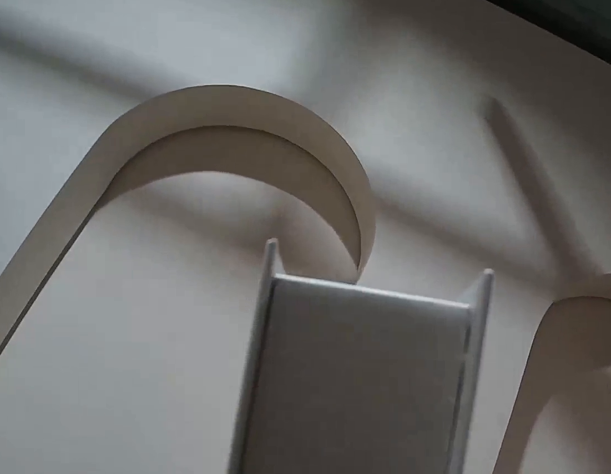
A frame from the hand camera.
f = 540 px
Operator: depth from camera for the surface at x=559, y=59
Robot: Approximately 190.5 centimetres.
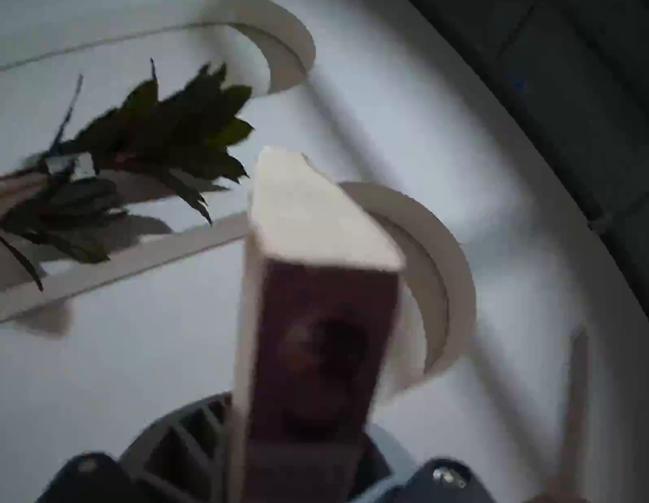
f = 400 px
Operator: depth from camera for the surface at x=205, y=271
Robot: Approximately 144.7 centimetres.
